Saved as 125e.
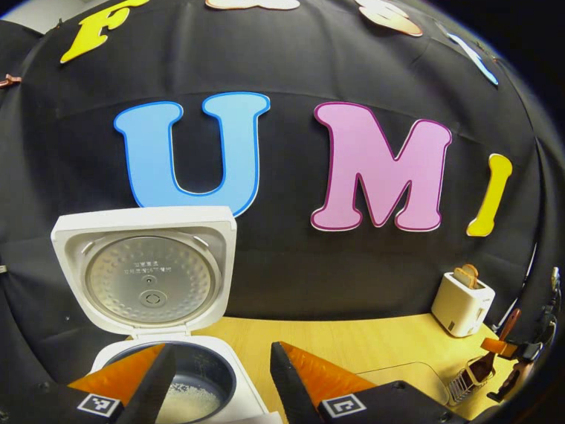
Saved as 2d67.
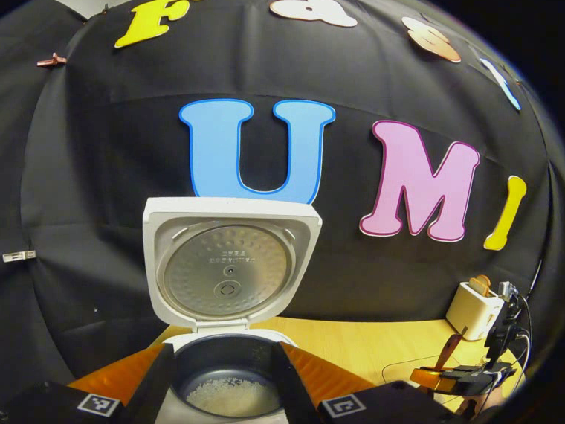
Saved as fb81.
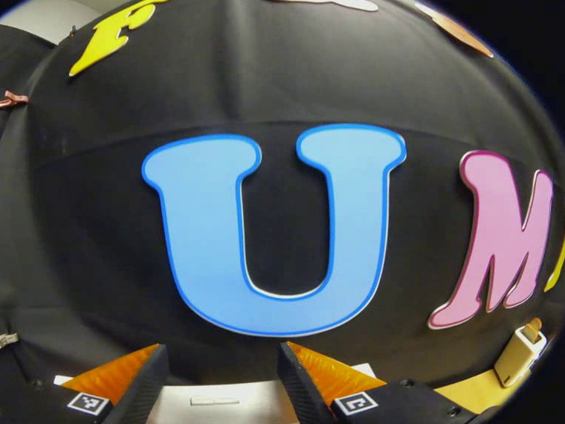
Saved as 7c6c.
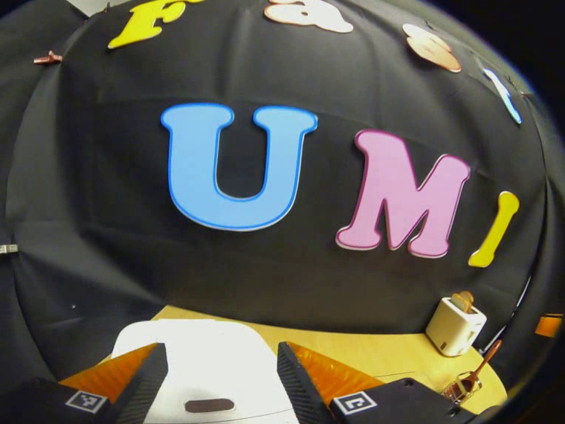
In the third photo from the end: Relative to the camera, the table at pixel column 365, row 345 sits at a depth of 0.559 meters.
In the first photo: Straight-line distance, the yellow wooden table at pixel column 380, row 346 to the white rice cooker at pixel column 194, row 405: 0.503 meters.
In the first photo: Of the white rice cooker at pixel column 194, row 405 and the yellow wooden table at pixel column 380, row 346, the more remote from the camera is the yellow wooden table.
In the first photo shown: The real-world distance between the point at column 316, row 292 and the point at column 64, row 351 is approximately 0.864 meters.
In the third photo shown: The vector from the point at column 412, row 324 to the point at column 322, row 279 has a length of 0.184 meters.
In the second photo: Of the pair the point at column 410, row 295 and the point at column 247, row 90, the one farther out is the point at column 410, row 295.
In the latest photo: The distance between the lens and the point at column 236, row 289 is 0.586 meters.
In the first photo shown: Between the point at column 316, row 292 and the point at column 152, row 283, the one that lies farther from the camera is the point at column 316, row 292.
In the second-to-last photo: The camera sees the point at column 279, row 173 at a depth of 0.280 meters.
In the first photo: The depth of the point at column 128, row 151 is 0.428 meters.
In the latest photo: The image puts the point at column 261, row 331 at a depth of 0.637 meters.
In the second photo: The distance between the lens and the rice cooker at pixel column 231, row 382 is 0.328 meters.
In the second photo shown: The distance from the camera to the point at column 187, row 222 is 0.267 meters.
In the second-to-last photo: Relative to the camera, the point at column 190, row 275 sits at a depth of 0.305 meters.
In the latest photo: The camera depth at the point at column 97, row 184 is 0.488 meters.
